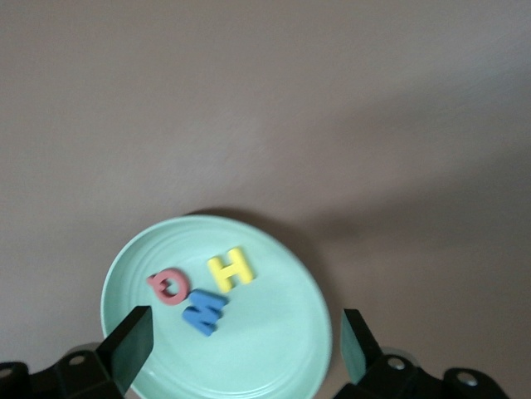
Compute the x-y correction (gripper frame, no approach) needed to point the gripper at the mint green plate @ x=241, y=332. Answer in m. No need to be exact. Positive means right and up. [-0.01, -0.06]
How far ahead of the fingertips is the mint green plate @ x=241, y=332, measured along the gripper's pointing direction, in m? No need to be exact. 0.12
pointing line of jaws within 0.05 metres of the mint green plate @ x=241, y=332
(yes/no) No.
